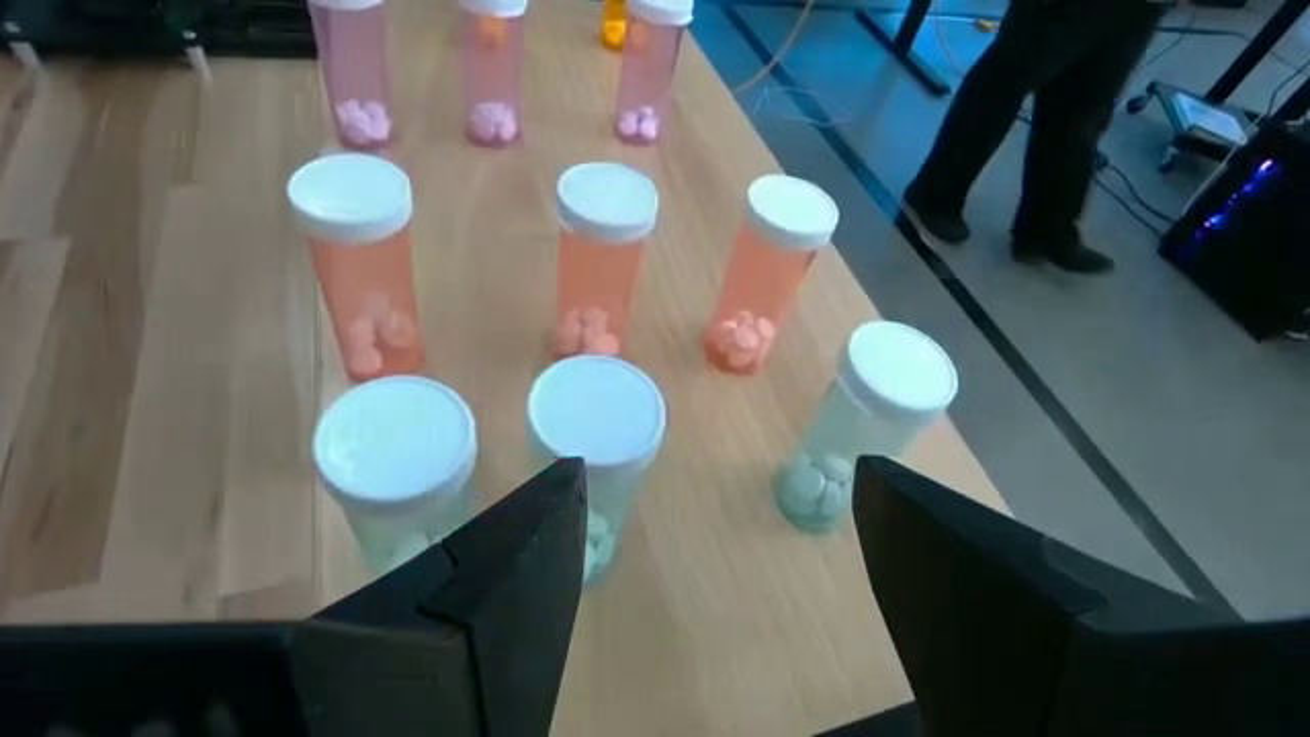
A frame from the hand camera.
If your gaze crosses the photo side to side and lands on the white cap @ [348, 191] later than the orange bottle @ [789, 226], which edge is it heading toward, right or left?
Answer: left
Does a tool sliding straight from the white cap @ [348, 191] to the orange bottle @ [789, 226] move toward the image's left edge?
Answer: no
